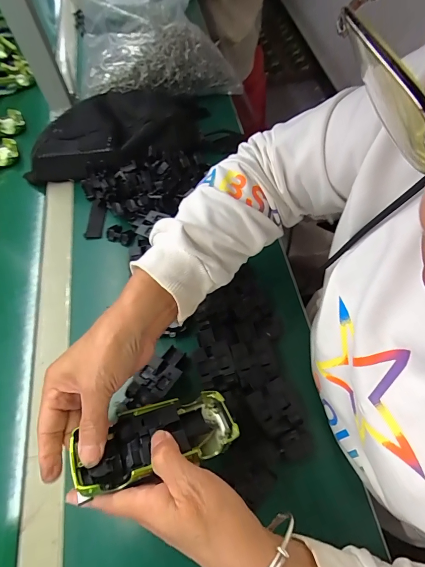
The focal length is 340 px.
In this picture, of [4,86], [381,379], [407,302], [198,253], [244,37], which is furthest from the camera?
[244,37]

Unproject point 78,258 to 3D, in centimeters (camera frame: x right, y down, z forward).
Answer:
(-19.0, -3.6, 48.0)

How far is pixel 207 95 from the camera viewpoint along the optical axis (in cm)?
63.9

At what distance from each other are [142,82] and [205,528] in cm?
64.8

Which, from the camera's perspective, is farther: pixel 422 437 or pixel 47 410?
pixel 47 410

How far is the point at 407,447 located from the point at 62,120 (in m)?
0.636

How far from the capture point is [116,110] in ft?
1.823

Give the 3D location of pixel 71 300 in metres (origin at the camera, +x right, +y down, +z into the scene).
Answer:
(-0.188, 0.023, 0.452)

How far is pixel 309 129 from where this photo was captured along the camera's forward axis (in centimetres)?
30.0

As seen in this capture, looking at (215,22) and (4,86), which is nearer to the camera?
(4,86)

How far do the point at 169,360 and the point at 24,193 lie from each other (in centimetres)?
38.3

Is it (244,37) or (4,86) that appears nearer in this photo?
(4,86)

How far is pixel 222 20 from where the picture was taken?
2.928 feet

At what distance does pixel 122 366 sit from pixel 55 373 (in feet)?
0.186

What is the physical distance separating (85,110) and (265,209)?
1.290ft

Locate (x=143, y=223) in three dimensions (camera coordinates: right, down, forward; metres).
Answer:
(-0.099, -0.086, 0.483)

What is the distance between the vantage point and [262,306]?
1.372ft

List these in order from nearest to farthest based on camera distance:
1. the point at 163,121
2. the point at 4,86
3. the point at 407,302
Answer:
the point at 407,302 < the point at 163,121 < the point at 4,86

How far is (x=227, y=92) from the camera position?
0.646m

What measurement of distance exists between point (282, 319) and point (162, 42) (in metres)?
0.508

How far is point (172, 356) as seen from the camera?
0.407 m

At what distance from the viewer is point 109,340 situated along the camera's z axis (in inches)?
10.35

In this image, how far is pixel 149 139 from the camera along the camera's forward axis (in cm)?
52.3
